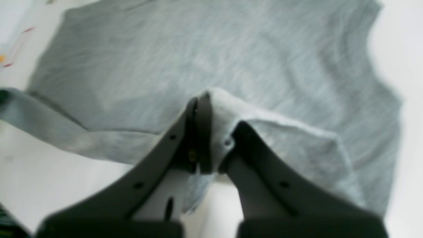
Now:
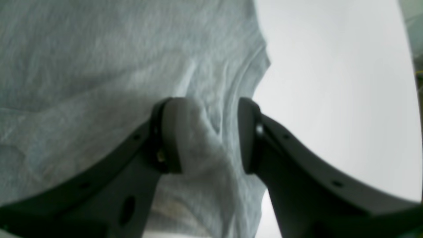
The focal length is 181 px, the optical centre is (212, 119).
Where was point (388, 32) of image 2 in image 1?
out of view
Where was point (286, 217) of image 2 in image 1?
on the gripper
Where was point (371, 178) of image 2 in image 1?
out of view
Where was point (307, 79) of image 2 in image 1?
out of view
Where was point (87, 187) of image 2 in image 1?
on the gripper
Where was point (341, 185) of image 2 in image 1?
on the gripper
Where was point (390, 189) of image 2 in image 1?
out of view
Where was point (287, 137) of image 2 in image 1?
on the gripper
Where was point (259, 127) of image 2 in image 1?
on the gripper
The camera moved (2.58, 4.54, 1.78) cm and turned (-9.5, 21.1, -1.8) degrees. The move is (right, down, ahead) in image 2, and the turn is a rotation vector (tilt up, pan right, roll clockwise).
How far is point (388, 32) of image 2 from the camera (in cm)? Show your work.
Match in image 1: out of view, so can't triangulate
Depth ≈ 23.9 cm
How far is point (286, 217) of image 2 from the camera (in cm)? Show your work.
Match in image 1: it moves with the camera, so can't triangulate
Depth ≈ 7.4 cm
